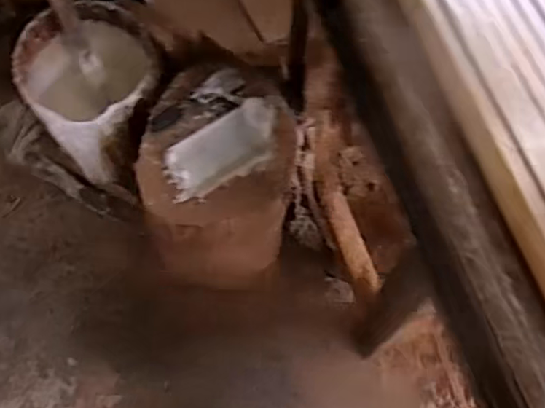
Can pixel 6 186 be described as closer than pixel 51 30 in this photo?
No

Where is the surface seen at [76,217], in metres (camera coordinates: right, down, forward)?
(-0.495, 0.034, 1.456)

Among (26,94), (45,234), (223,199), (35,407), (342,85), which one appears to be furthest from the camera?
(45,234)

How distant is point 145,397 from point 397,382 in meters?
0.571

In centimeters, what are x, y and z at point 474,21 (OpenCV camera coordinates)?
(20.8, -18.7, 59.0)

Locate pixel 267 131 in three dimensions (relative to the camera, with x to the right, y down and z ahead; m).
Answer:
(-0.010, -0.129, 1.025)

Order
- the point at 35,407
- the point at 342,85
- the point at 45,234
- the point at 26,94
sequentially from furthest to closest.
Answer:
1. the point at 45,234
2. the point at 35,407
3. the point at 26,94
4. the point at 342,85

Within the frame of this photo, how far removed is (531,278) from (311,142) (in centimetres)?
74.9

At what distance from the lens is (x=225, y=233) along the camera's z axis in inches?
41.90

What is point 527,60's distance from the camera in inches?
22.40

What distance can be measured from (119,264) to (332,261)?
0.524 meters

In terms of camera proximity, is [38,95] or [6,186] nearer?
[38,95]

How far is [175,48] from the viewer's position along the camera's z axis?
4.601 feet

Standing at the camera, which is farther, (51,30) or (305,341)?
(305,341)

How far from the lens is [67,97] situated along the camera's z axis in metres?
1.220

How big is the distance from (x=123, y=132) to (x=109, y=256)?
0.379m

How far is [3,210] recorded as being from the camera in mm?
1447

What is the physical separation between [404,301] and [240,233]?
343 mm

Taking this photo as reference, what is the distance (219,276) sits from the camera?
4.610 feet

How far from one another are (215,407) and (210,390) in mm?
39

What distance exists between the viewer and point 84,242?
143.7cm

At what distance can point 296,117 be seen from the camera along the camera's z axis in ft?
3.771

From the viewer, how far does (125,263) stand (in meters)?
1.425
